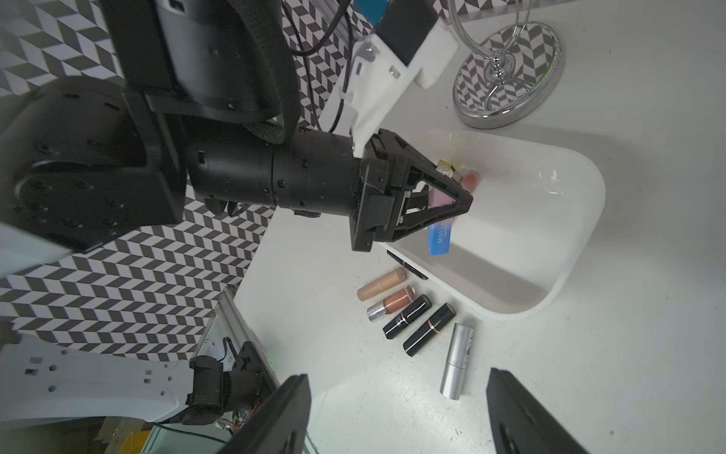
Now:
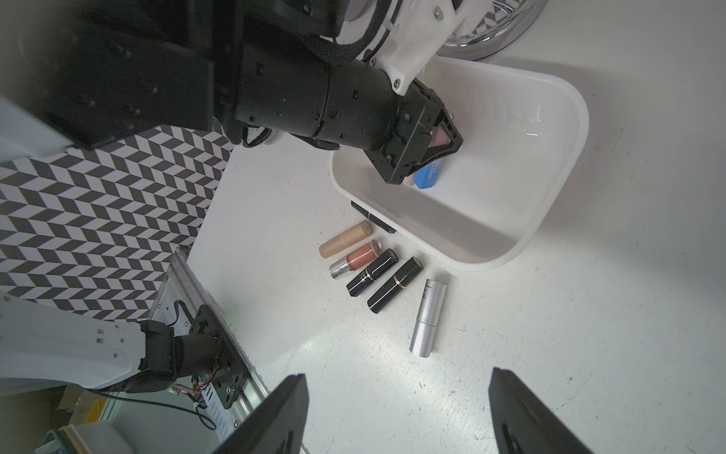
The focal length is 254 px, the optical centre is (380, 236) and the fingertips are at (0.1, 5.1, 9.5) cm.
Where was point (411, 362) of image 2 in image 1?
[447, 407]
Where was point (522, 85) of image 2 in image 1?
[532, 151]
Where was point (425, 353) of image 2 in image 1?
[455, 396]
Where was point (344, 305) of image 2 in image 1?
[379, 347]
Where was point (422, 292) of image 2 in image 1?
[451, 335]
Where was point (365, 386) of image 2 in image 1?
[401, 430]
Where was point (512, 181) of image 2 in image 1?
[538, 234]
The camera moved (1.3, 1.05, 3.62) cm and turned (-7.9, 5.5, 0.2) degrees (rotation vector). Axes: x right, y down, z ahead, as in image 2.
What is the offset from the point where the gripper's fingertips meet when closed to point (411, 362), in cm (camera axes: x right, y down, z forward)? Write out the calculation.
Same point in image 1: (447, 407)
Lens distortion: small
Without the rotation = (447, 407) rotated by (7.9, -5.5, -0.2) degrees = (418, 357)
Parallax in x = 418 − 411 = 7 px, too small to triangulate
Depth ≈ 28.5 cm
Right of the camera ≈ 3.4 cm
Down from the camera ≈ 13.2 cm
Offset = (right, down, depth) − fingertips = (3.4, 13.2, 28.5) − (0.1, 5.1, 9.5) = (3.3, 8.1, 19.0) cm
Between the fingers? no
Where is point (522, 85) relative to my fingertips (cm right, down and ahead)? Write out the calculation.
Same point in image 1: (532, 151)
Lens distortion: small, but non-square pixels can throw off triangulation
Depth ≈ 22.4 cm
Right of the camera ≈ 12.4 cm
Down from the camera ≈ -12.5 cm
Offset = (right, down, depth) − fingertips = (12.4, -12.5, 22.4) − (0.1, 5.1, 9.5) = (12.3, -17.6, 12.9) cm
Between the fingers? no
